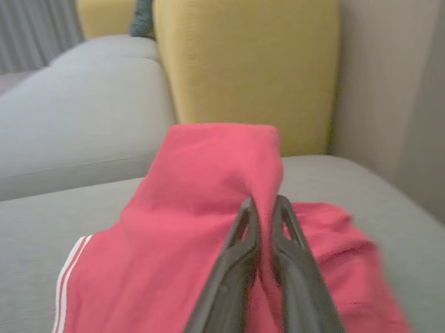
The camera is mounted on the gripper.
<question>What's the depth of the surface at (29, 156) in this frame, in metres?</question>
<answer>Roughly 0.59 metres from the viewpoint.</answer>
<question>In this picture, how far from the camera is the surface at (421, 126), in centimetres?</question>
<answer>It's 39 centimetres away.</answer>
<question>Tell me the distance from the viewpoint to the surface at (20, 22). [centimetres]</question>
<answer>I'd say 317 centimetres.</answer>
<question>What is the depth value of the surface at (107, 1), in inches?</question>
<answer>It's roughly 96 inches from the lens.</answer>
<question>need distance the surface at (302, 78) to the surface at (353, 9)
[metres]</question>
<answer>Around 0.14 metres.</answer>
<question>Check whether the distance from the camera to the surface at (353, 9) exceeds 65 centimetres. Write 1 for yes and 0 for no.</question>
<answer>0</answer>
